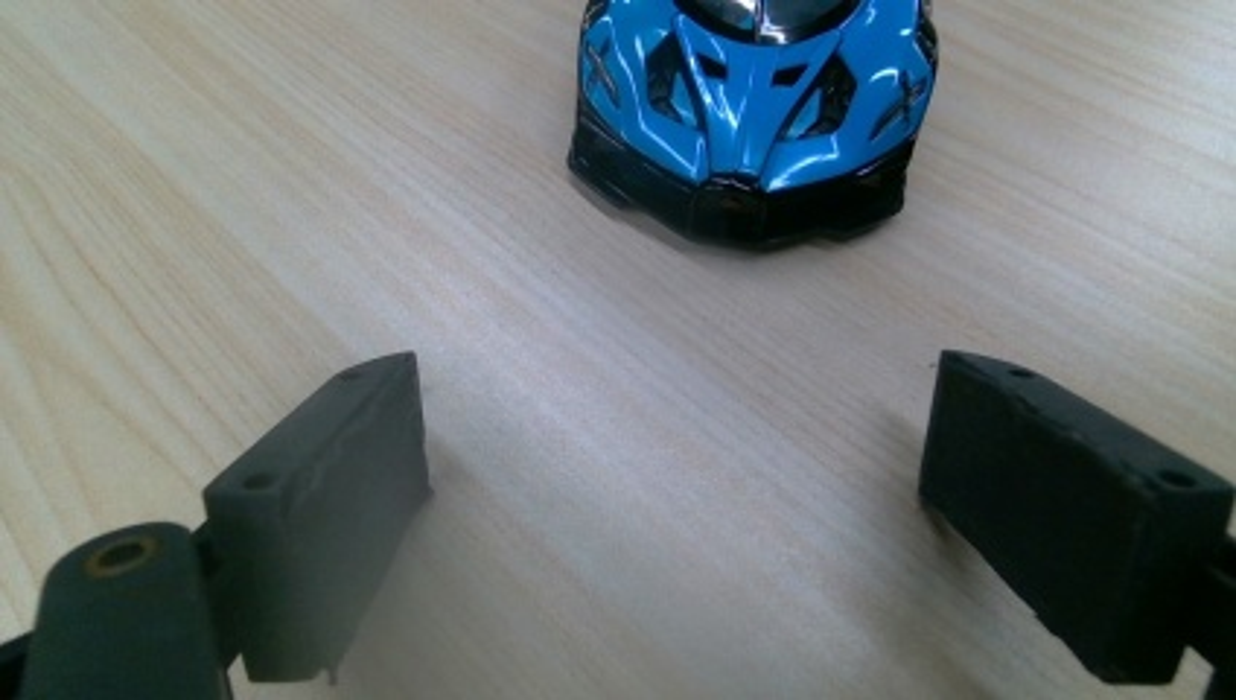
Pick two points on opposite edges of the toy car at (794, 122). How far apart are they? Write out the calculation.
Physical size ≈ 6.5 cm
Edges: (575, 122), (919, 122)
Size in the image = 919 - 575 = 344 px
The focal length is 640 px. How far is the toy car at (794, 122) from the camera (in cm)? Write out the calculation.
Depth = focal length × physical size / size in the image = 640 × 6.5 / 344 = 12.1 cm
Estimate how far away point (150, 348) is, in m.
0.12
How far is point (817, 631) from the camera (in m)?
0.09
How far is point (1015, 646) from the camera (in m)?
0.09
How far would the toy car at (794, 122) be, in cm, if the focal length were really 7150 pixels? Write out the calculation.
Depth = focal length × physical size / size in the image = 7150 × 6.5 / 344 = 135.1 cm
